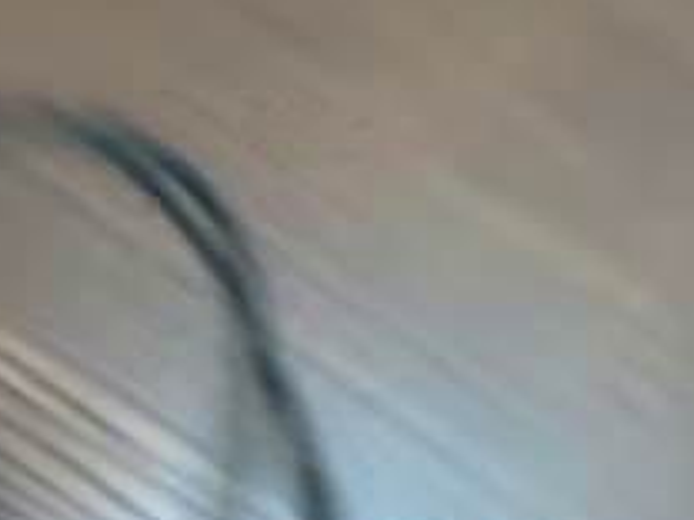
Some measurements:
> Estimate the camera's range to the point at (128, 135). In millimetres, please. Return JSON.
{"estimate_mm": 309}
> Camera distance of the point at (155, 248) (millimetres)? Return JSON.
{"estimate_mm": 304}
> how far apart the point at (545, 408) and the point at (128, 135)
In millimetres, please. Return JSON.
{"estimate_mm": 149}
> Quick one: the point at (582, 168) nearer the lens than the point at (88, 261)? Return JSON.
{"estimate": false}
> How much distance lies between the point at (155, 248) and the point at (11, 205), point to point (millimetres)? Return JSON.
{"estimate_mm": 40}
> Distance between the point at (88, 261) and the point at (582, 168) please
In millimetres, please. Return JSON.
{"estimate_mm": 161}
